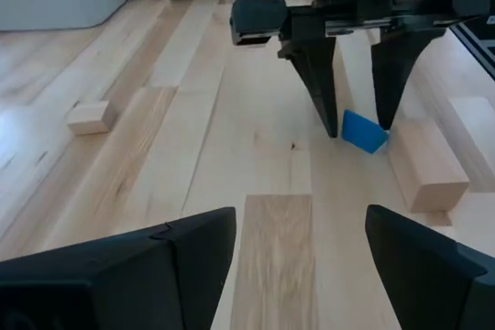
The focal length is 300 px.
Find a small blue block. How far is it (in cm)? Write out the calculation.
Location: (364, 133)
Edge pixels: (343, 123), (382, 143)
Apparent size = √((382 - 343)² + (143 - 123)²) = 44 px
Physical size ≈ 3.4 cm
Distance from the camera = focal length × physical size / apparent size = 300 × 3.4 / 44 = 23.2 cm
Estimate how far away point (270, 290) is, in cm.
16.5
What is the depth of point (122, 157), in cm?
24.6
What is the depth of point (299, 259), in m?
0.177
